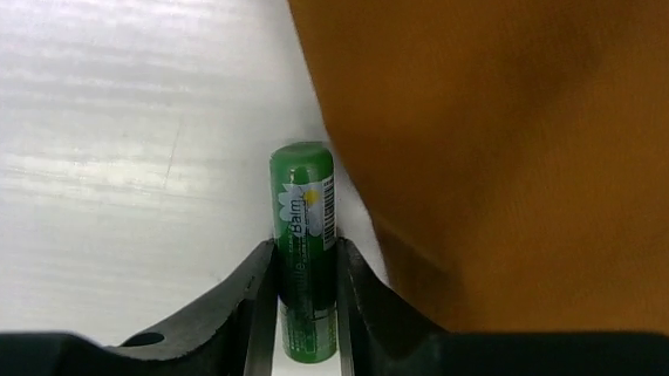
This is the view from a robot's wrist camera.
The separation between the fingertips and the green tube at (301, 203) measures 3 cm.
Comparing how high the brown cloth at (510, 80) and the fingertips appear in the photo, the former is higher.
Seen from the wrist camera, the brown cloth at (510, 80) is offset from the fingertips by 5 cm right.
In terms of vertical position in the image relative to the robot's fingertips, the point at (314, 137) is further up.
